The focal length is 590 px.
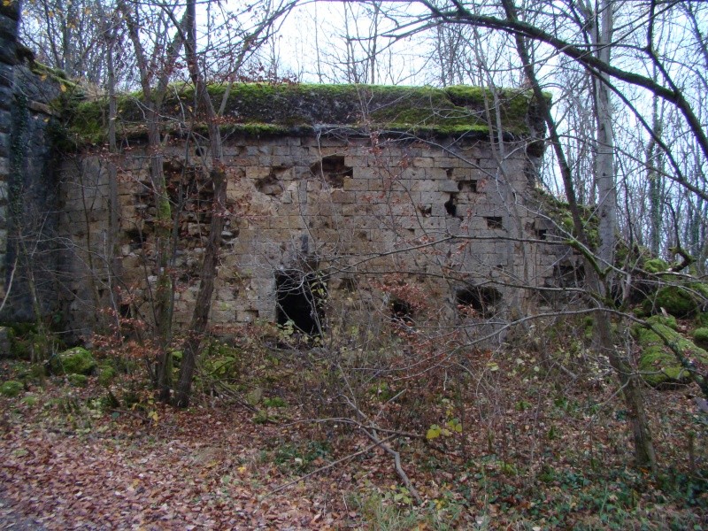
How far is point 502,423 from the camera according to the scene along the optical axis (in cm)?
512

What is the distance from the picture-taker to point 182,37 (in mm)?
6133

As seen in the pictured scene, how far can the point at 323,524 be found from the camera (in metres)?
4.21

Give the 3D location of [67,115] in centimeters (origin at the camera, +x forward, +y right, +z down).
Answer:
(967, -473, -248)

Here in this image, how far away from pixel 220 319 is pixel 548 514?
5809mm

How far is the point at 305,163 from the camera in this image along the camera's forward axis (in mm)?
9086

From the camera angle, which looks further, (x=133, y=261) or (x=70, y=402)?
(x=133, y=261)

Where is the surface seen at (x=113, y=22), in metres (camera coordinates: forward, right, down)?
(6.47, -2.65, -2.68)

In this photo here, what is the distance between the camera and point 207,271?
672cm

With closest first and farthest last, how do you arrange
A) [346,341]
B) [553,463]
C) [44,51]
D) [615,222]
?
[553,463], [346,341], [615,222], [44,51]

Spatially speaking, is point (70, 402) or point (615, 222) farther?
point (615, 222)

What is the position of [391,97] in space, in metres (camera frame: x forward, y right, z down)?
(9.35, 0.60, -2.68)

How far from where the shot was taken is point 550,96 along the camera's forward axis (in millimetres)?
8953

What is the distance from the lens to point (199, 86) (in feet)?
21.1

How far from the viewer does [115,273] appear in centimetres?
780

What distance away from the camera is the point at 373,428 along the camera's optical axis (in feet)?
17.2

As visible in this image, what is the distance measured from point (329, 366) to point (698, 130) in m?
3.78

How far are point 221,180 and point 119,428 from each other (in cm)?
287

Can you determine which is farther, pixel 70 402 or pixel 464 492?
pixel 70 402

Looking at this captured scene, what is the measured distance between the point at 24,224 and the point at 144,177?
72.9 inches

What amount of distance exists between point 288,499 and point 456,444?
1671 mm

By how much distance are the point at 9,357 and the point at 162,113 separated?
3.99 m

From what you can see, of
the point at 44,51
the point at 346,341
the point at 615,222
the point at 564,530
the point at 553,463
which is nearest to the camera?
the point at 564,530
